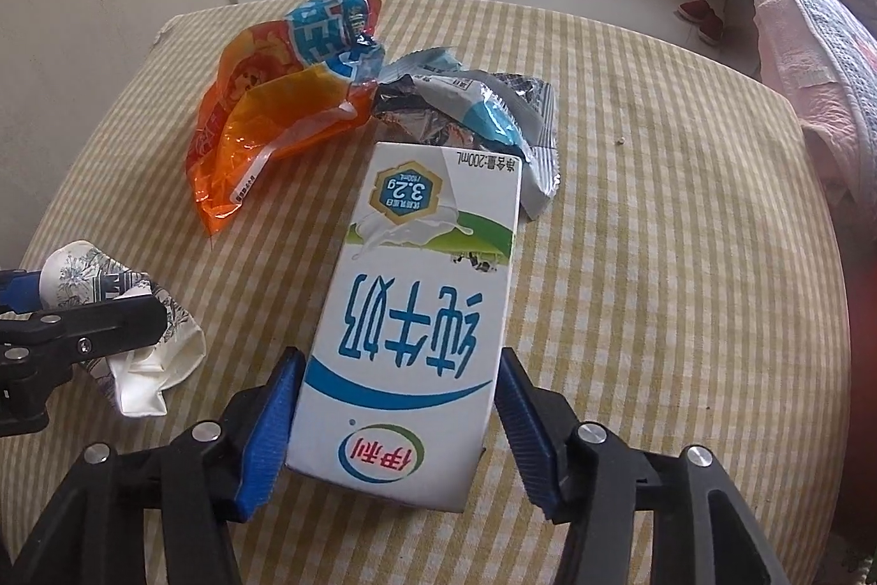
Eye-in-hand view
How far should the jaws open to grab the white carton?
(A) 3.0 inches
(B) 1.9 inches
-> (B) 1.9 inches
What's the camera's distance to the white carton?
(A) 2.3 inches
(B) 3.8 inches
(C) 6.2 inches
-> (B) 3.8 inches
